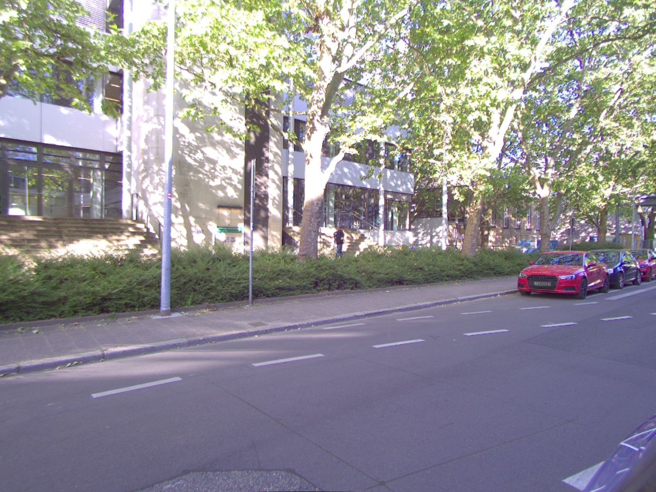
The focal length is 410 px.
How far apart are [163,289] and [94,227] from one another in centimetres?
846

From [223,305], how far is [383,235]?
61.2ft

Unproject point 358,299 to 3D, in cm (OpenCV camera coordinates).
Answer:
(76, 131, 1054)

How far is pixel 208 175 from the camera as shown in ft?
56.2

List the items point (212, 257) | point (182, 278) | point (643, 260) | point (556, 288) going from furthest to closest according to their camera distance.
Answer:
1. point (643, 260)
2. point (556, 288)
3. point (212, 257)
4. point (182, 278)

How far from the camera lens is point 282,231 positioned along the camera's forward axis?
2114 cm

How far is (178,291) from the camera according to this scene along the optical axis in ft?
28.4

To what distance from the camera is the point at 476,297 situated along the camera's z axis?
12.4 m

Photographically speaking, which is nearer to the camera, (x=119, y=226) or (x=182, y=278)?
(x=182, y=278)

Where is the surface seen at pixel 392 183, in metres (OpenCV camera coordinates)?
(5.18, -4.89, 33.16)

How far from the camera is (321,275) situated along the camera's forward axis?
10905mm

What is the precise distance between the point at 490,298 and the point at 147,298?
9377 mm

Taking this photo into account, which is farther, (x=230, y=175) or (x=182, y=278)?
(x=230, y=175)

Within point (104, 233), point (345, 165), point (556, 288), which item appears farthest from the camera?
point (345, 165)

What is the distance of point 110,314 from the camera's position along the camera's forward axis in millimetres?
7309

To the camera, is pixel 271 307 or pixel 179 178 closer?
pixel 271 307

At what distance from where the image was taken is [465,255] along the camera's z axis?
56.2 feet

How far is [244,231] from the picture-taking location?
18.4 m

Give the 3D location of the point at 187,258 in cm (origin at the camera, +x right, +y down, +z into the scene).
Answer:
(-348, 30, 988)

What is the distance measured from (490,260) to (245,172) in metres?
11.3

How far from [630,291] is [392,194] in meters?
20.5

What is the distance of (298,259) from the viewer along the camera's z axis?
11.3 meters

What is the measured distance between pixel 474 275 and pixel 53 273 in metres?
14.1
